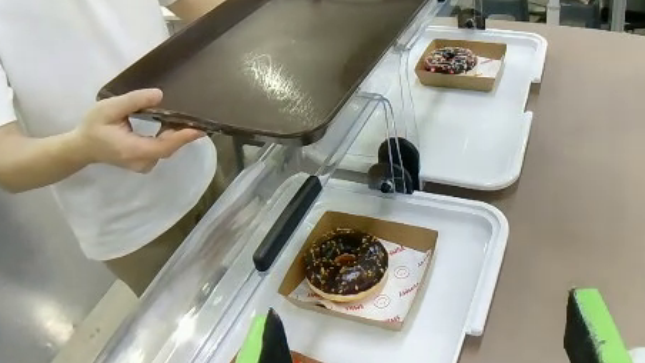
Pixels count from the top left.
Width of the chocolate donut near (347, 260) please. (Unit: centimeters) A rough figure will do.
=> Best guess: 9 cm.
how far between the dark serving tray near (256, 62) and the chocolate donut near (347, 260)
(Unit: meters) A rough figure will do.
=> It's about 0.24 m.
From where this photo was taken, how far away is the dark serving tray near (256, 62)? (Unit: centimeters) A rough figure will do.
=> Looks like 55 cm.
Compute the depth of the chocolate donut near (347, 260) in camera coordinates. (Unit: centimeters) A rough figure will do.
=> About 56 cm from the camera.
